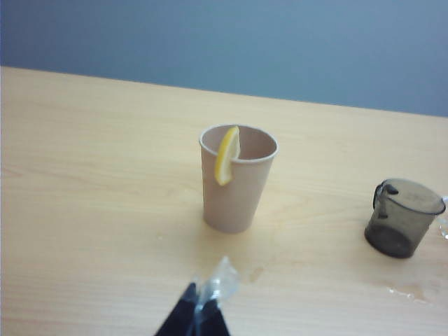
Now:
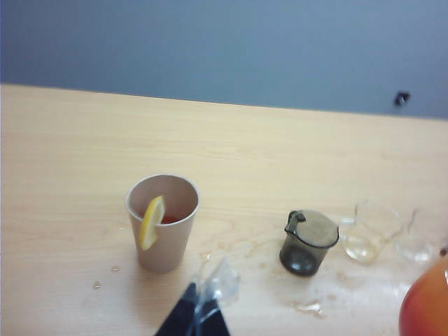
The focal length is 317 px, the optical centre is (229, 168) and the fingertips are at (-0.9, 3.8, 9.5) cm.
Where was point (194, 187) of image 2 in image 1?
[272, 137]
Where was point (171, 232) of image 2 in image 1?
[245, 176]
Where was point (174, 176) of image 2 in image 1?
[248, 127]
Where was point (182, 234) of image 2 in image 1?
[257, 185]
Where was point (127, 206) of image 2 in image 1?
[200, 143]
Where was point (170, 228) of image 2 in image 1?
[246, 167]
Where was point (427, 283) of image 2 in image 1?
out of view
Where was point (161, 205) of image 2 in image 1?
[238, 138]
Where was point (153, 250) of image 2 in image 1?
[223, 200]
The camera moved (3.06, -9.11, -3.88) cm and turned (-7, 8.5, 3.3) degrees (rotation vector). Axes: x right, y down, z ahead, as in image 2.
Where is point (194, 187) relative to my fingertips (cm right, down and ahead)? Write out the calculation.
Same point in image 1: (272, 137)
Lens distortion: small
Corrected for the turn = (272, 137) rotated by (7, -8.5, -3.3) degrees = (222, 97)
Disparity in y = 97 - 187 = -90 px
Pixels from centre = 97 - 168 = -71 px
Depth = (focal length × move down - pixels from centre × move ahead) / disparity = (317 × (-9.11) - (-71) × (-3.88)) / (-90) = (-2887.87 - 275.48) / (-90) = -3163.35 / (-90) = 35.1 cm
Right of the camera = (x - centre x) × depth / focal length = (194 - 229) × 35.1 / 317 = -3.9 cm
Down from the camera = (y - centre y) × depth / focal length = (187 - 168) × 35.1 / 317 = 2.1 cm
From the fingertips = (right, down, depth) - fingertips = (-3.9, 2.1, 35.1) - (-0.9, 3.8, 9.5) = (-3.0, -1.7, 25.6) cm
Between the fingers? no
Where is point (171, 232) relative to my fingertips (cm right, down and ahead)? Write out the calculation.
Same point in image 1: (245, 176)
Lens distortion: small
Corrected for the turn = (245, 176) rotated by (7, -8.5, -3.3) degrees = (197, 138)
Disparity in y = 138 - 232 = -94 px
Pixels from centre = 138 - 168 = -30 px
Depth = (focal length × move down - pixels from centre × move ahead) / disparity = (317 × (-9.11) - (-30) × (-3.88)) / (-94) = (-2887.87 - 116.4) / (-94) = -3004.27 / (-94) = 32.0 cm
Right of the camera = (x - centre x) × depth / focal length = (171 - 229) × 32.0 / 317 = -5.9 cm
Down from the camera = (y - centre y) × depth / focal length = (232 - 168) × 32.0 / 317 = 6.5 cm
From the fingertips = (right, down, depth) - fingertips = (-5.9, 6.5, 32.0) - (-0.9, 3.8, 9.5) = (-5.0, 2.7, 22.5) cm
Between the fingers? no
